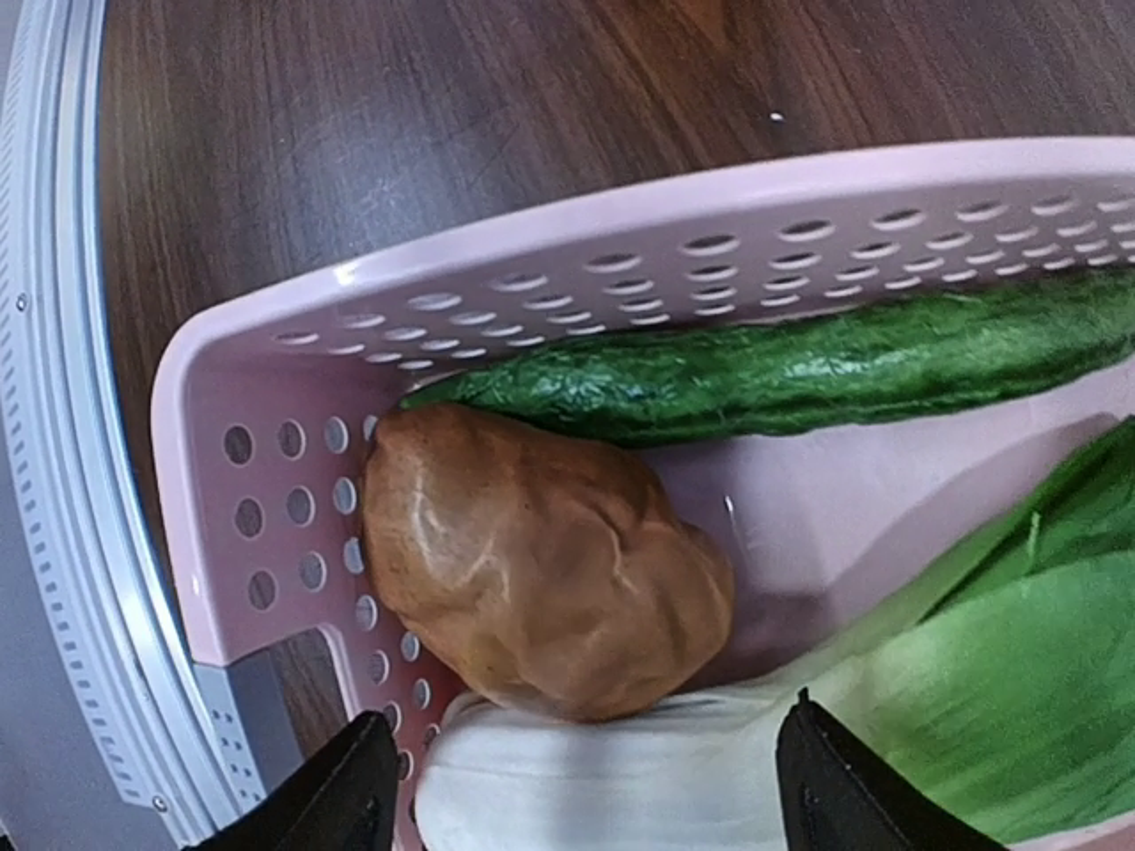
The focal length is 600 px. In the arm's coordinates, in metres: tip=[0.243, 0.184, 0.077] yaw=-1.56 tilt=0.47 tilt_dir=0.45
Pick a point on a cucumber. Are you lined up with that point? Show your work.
Cucumber: pixel (935, 353)
Going straight down, the gripper lands at: (605, 699)
Gap right in the image ≈ 0.069 m
Gap up in the image ≈ 0.067 m
Image right, in the arm's axes = (cos(yaw), sin(yaw)) = (cos(-1.56), sin(-1.56)) = (0.011, -1.000)
Image up, in the arm's axes = (-sin(yaw), cos(yaw)) = (1.000, 0.011)
Move = gap right × image right + gap up × image up = 0.069 × (0.011, -1.000) + 0.067 × (1.000, 0.011) = (0.068, -0.068) m
Target = tip + move = (0.243, 0.184) + (0.068, -0.068) = (0.311, 0.116) m
Length of the move = √(0.068² + (-0.068)²) = 0.096 m
Lined up (within 0.02 m)? 0.096 ≥ 0.02, so no
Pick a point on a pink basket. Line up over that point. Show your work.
Pink basket: pixel (273, 389)
Going straight down, the gripper lands at: (605, 699)
Gap right in the image ≈ -0.065 m
Gap up in the image ≈ 0.063 m
Image right, in the arm's axes = (cos(yaw), sin(yaw)) = (cos(-1.56), sin(-1.56)) = (0.011, -1.000)
Image up, in the arm's axes = (-sin(yaw), cos(yaw)) = (1.000, 0.011)
Move = gap right × image right + gap up × image up = -0.065 × (0.011, -1.000) + 0.063 × (1.000, 0.011) = (0.062, 0.066) m
Target = tip + move = (0.243, 0.184) + (0.062, 0.066) = (0.305, 0.250) m
Length of the move = √(0.062² + 0.066²) = 0.091 m
Lined up to begin with (within 0.02 m)? 0.091 ≥ 0.02, so no
